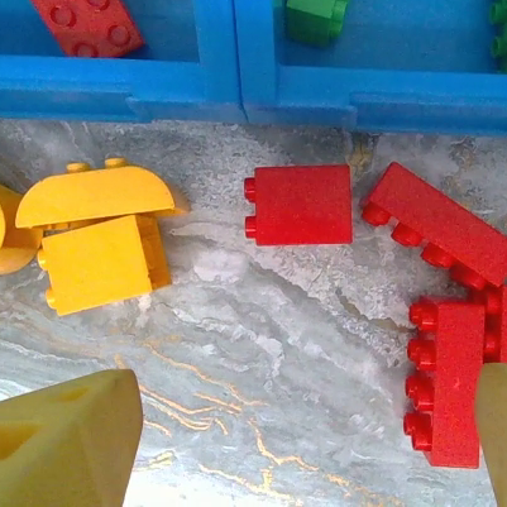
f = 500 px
Fingertips: closer than 300 mm to the yellow block seen at (x=101, y=261)? (Y/N) -> Y.
How far ahead along the tool axis is the curved yellow brick seen at (x=94, y=195) from the TCP, in millimetres? No need to be exact. -> Approx. 110 mm.
What lateral offset do the fingertips have to make up to be aligned with the curved yellow brick seen at (x=94, y=195), in millimetres? No need to be exact. -> 84 mm left.
